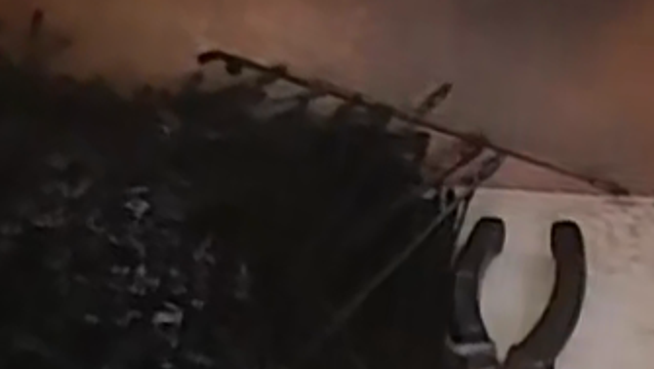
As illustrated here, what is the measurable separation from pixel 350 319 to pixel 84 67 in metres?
0.215

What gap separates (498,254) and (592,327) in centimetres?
5.7

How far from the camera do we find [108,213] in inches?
16.15

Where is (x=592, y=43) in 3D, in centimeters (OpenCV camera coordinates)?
(11.4, -6.0, 52.9)

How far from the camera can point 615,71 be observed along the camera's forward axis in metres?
0.538

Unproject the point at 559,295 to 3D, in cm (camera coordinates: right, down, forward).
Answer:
(9.4, 4.5, 49.8)

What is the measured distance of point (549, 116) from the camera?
1.852ft

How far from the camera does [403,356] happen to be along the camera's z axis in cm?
44.2

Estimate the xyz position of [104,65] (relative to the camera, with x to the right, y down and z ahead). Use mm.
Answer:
(-105, -56, 585)

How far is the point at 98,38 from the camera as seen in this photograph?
1.897 feet

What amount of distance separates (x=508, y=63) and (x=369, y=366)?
180 millimetres

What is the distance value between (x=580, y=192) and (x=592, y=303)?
0.072 metres

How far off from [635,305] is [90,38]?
27.4 cm

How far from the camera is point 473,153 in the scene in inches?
21.58

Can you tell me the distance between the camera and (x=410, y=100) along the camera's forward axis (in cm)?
57.8

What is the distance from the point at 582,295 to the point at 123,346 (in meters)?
0.210

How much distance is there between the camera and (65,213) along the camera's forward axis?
40.5cm

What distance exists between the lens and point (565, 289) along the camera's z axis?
0.503 m
